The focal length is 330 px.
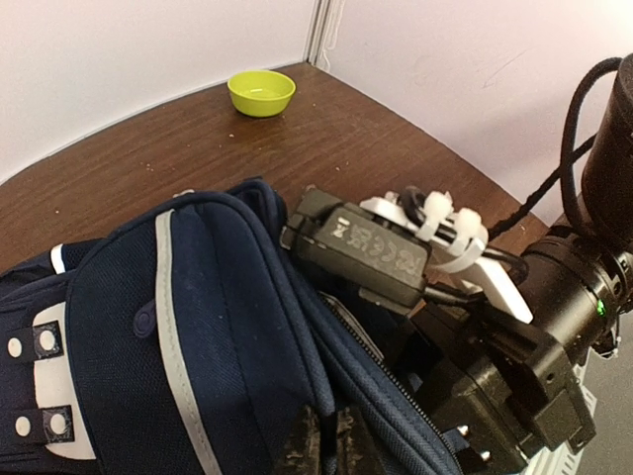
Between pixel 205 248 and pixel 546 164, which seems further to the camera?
pixel 546 164

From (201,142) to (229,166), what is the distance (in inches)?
2.84

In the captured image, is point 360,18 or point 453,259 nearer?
point 453,259

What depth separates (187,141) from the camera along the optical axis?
457 millimetres

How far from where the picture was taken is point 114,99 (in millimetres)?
440

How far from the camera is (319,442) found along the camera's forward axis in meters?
0.072

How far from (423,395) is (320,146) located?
448mm

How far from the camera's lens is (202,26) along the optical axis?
0.474 metres

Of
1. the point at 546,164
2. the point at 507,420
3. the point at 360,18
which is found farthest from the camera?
the point at 360,18

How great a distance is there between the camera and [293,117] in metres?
0.544

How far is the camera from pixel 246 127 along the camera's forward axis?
503 millimetres

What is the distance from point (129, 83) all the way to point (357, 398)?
0.585 meters

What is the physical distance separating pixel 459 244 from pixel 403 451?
0.068 metres

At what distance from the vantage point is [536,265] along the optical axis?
12.4 centimetres

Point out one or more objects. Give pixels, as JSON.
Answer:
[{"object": "green bowl", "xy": [261, 92]}]

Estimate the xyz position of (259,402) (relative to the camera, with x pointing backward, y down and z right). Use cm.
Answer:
(-9.9, 5.0, -2.1)

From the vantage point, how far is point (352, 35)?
0.656m

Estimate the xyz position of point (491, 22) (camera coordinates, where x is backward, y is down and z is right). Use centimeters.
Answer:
(-45.3, -40.7, 30.0)
